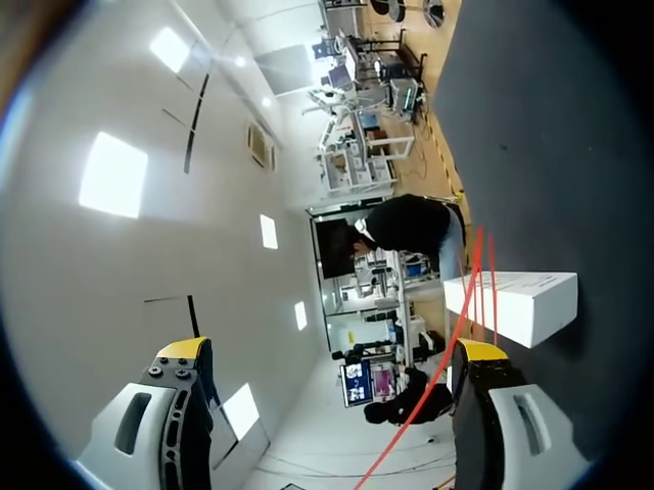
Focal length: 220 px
The distance from the camera to the surface at (x=478, y=203) comes out to 0.39m.
In camera coordinates, the surface at (x=308, y=136) has a depth of 4.87m.
Ranking the surface at (x=205, y=175) and the surface at (x=284, y=407) by depth, the farther comes out as the surface at (x=284, y=407).
The surface at (x=181, y=319) is at a depth of 1.51m.
The surface at (x=205, y=175) and the surface at (x=284, y=407) are 3.79m apart.
In camera coordinates, the surface at (x=239, y=313) has a depth of 2.50m.
Looking through the camera, the surface at (x=268, y=141) is about 4.26m away.
